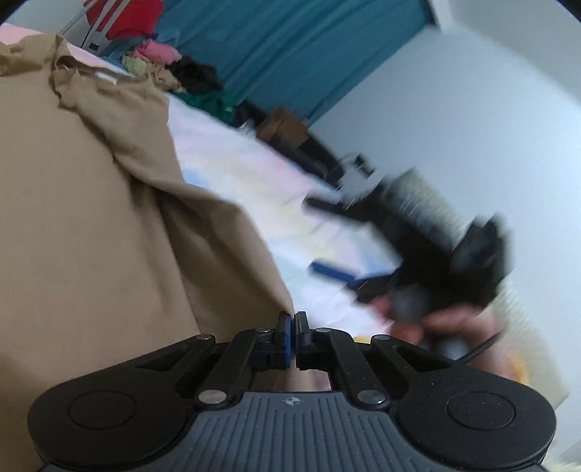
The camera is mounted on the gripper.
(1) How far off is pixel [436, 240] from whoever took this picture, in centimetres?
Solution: Measured from the camera, pixel [436, 240] is 19.8cm away.
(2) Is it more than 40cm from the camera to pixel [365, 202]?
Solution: No
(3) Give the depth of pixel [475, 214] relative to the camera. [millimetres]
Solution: The distance between the lens and pixel [475, 214] is 1441mm.
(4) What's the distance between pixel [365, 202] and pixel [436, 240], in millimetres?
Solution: The 3D distance between pixel [365, 202] and pixel [436, 240] comes to 66mm.
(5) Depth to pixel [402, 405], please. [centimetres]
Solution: Pixel [402, 405] lies at roughly 5.5cm from the camera.
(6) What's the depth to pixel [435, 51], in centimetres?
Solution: From the lens, pixel [435, 51] is about 162.7cm away.
